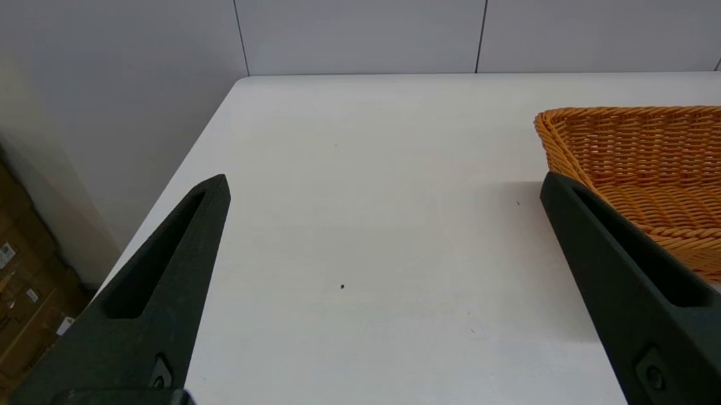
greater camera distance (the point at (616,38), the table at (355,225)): point at (616,38)
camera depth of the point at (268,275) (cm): 37.8
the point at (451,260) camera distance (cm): 38.9
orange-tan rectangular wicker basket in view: Y
